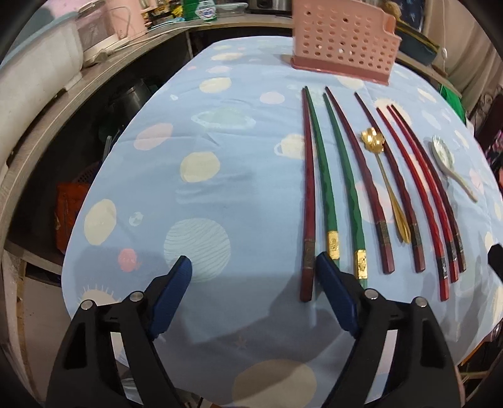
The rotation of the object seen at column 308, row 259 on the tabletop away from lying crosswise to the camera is 82°.
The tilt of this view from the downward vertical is 28°.
